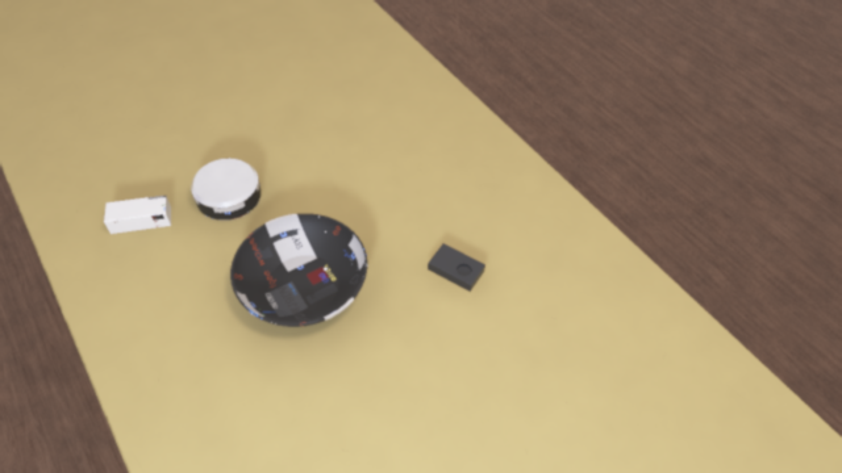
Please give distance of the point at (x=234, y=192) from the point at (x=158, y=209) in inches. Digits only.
4

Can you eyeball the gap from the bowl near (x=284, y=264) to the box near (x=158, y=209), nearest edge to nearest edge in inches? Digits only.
5

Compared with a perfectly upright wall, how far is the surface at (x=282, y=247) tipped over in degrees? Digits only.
50

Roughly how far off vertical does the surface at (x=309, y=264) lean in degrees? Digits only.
90

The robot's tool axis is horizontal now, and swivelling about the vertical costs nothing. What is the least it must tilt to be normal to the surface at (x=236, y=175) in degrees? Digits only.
90

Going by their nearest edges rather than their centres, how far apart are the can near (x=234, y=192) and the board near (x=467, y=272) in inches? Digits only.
10

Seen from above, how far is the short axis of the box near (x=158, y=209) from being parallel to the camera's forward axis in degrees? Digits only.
11

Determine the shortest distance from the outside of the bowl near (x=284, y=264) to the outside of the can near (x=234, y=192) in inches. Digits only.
2

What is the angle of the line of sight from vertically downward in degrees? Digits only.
37

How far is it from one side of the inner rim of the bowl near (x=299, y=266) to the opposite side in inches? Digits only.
6

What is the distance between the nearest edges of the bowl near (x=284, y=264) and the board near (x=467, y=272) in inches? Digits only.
3

